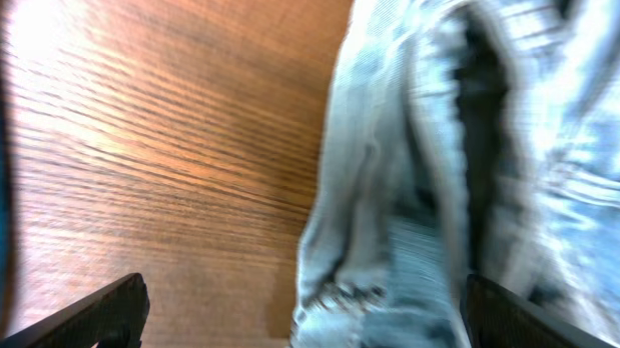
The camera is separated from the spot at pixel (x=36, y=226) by 4.2 inches.
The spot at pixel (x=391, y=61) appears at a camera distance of 4.9 inches.
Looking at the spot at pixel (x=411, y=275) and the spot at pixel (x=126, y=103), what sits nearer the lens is the spot at pixel (x=126, y=103).
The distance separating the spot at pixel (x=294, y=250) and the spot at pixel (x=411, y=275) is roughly 2.2 inches.
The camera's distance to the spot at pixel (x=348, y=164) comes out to 5.3 inches.
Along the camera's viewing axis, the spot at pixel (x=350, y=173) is 5.4 inches out.
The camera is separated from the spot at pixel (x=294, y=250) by 5.6 inches.
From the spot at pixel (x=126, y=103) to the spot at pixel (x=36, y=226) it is 2.0 inches.
